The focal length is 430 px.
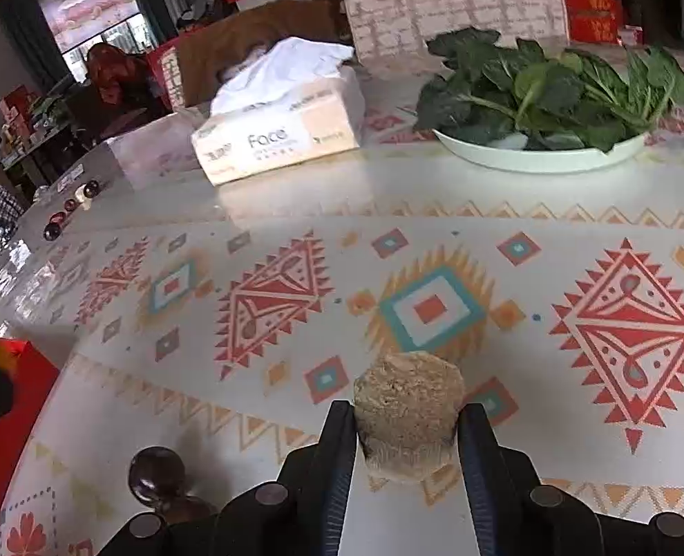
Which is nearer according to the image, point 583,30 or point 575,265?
point 575,265

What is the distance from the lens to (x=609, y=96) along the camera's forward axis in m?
0.21

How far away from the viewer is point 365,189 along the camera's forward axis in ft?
0.95

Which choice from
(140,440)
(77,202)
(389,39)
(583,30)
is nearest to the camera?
(140,440)

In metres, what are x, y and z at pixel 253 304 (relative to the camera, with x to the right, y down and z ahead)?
(-0.050, 0.015, 0.238)

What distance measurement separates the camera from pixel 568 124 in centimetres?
20.5

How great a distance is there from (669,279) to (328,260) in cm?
18.2

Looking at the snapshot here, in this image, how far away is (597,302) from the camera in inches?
6.40

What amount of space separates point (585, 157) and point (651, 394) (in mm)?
150

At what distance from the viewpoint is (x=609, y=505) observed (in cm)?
10.4

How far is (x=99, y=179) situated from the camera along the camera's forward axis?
2.039 ft

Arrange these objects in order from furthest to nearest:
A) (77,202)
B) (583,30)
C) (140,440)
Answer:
(583,30), (77,202), (140,440)

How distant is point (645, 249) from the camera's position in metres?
0.17

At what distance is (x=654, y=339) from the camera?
138 millimetres

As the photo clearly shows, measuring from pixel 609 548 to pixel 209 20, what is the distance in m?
3.18

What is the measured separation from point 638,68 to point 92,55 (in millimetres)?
3934

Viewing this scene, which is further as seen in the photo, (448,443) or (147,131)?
(147,131)

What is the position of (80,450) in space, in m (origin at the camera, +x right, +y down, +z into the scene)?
(-0.160, 0.097, 0.203)

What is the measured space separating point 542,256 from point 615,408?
8.8 centimetres

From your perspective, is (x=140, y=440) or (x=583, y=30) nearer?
(x=140, y=440)

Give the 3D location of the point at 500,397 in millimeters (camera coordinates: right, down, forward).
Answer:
(60, 46, 149)

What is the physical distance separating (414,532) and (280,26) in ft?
2.96

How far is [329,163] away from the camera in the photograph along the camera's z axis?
336 mm
